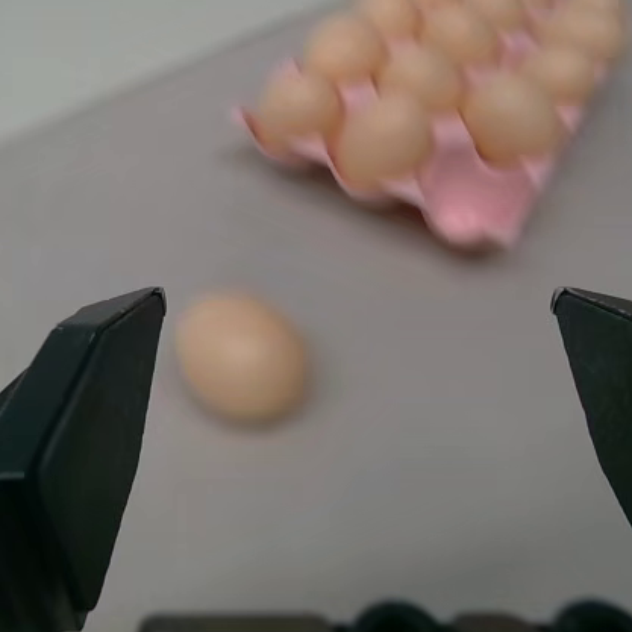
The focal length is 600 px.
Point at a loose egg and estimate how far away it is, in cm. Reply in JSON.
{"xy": [241, 355], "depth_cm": 18.7}
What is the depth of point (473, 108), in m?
0.271
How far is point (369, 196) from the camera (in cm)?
26.2
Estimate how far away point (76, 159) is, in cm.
29.8
